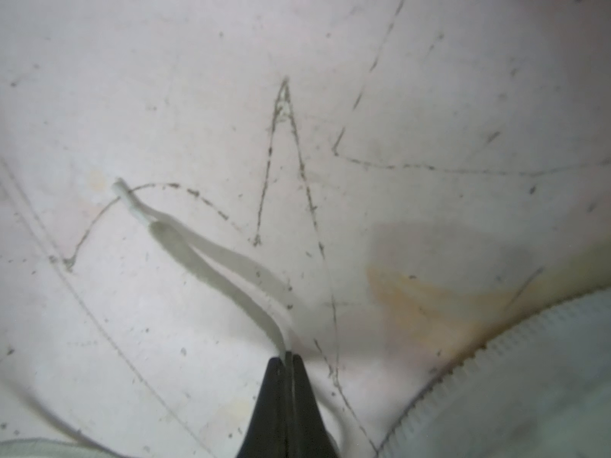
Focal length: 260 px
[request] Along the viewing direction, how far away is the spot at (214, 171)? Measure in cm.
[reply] 8.2 cm.
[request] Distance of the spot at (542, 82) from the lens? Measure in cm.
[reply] 8.0 cm.
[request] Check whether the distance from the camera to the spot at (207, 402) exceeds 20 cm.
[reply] No.
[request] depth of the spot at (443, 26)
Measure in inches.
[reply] 2.9 in.
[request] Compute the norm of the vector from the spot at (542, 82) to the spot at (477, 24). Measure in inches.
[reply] 1.0 in.
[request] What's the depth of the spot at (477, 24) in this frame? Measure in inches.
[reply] 2.9 in.
